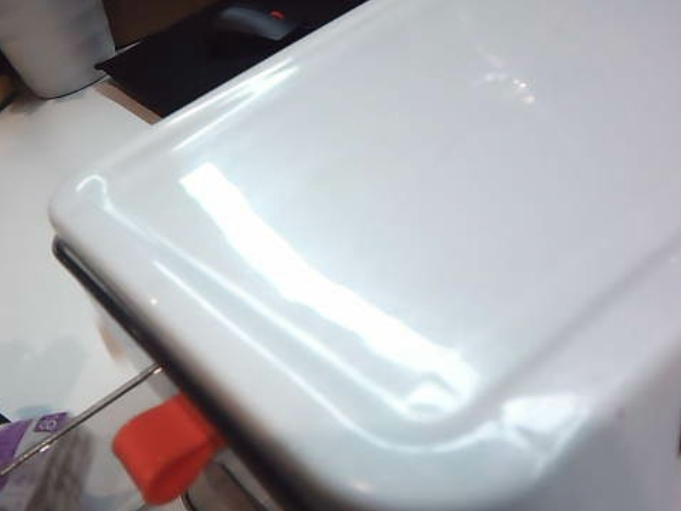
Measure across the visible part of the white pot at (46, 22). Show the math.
Actual size ≈ 12.9 cm
Edge pixels: (3, 51), (104, 13)
Apparent size = √((104 − 3)² + (51 − 13)²) = 108 px
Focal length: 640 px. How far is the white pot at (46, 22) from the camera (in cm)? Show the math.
Depth = focal length × actual size ÷ apparent size = 640 × 12.9 ÷ 108 = 76.4 cm
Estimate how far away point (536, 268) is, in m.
0.08
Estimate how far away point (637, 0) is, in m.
0.14
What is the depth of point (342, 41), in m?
0.17
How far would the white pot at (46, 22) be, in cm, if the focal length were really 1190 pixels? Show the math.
Depth = focal length × actual size ÷ apparent size = 1190 × 12.9 ÷ 108 = 142.1 cm
